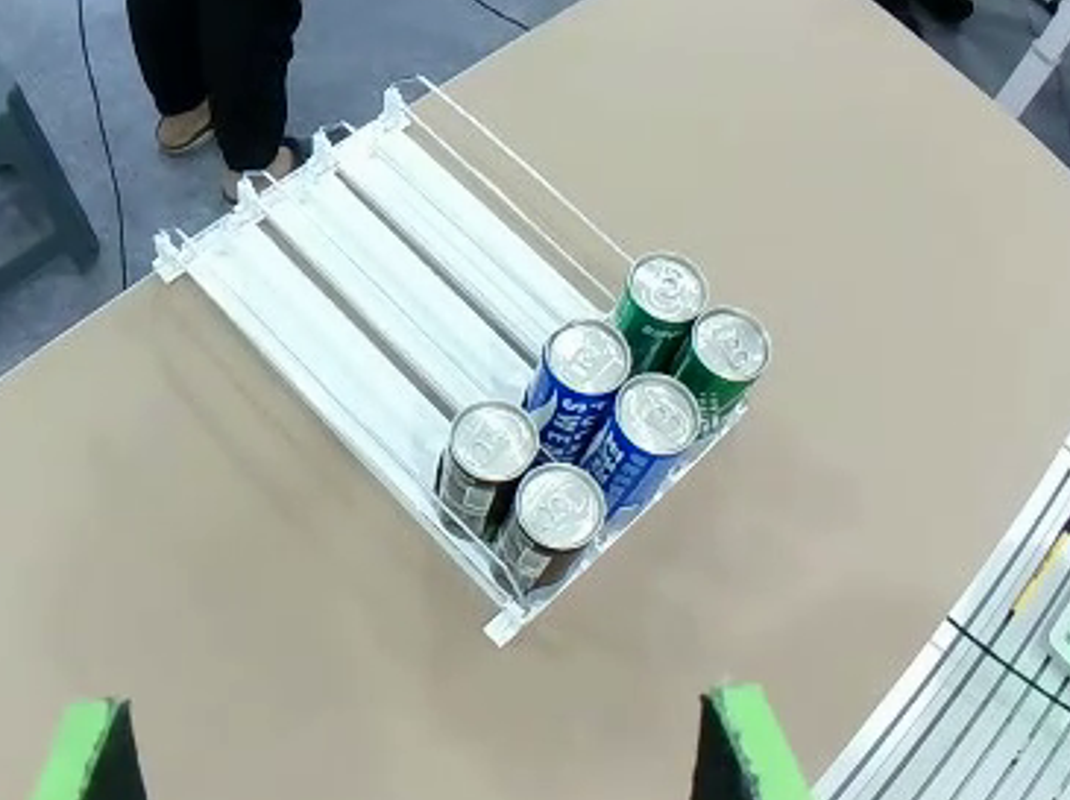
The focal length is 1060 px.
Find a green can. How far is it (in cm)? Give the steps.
Location: (666, 294)
Opposite edges: (619, 301), (691, 327)
Size in pixels = sqrt((691 - 619)**2 + (327 - 301)**2) = 77 px
Real size ~ 4.7 cm
Depth = focal length * real size / size in pixels = 1060 * 4.7 / 77 = 64.7 cm
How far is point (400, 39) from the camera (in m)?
2.137
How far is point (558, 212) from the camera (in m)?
0.827
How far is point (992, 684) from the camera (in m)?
0.821
